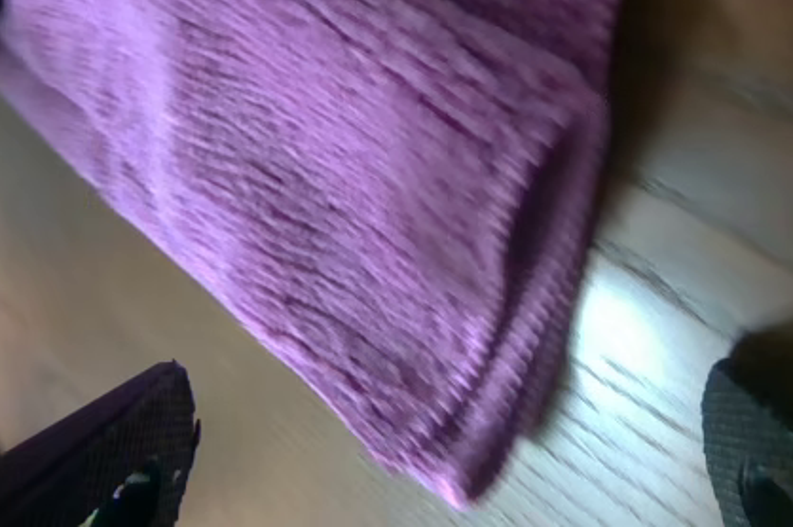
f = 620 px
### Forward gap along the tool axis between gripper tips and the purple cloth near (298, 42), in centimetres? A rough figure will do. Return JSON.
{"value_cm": 4}

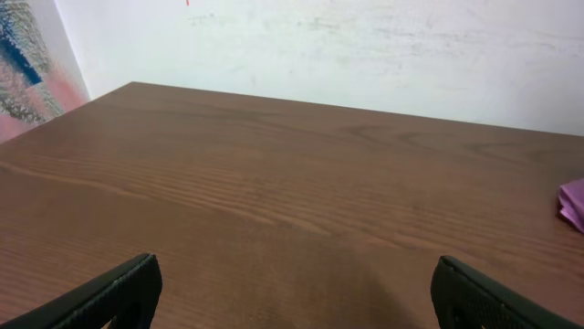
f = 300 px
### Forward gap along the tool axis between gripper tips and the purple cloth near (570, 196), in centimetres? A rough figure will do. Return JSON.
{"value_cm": 24}

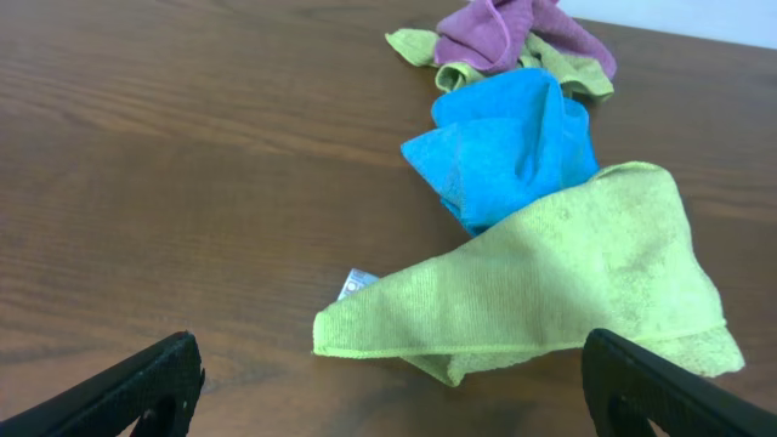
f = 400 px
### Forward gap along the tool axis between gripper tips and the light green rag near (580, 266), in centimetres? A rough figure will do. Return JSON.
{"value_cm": 14}

